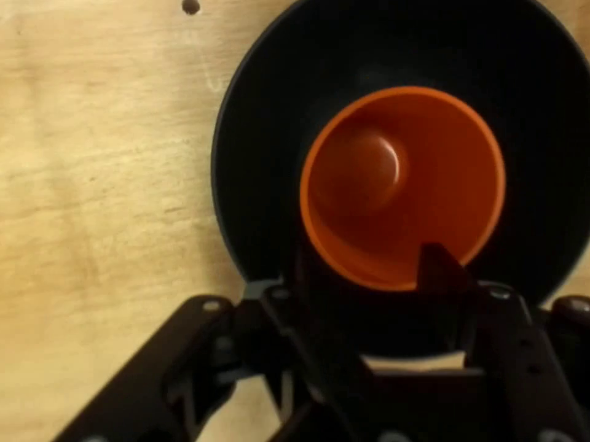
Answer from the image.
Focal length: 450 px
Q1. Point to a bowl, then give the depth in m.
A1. (255, 153), 0.224 m

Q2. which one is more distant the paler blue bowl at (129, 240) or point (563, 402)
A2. not found

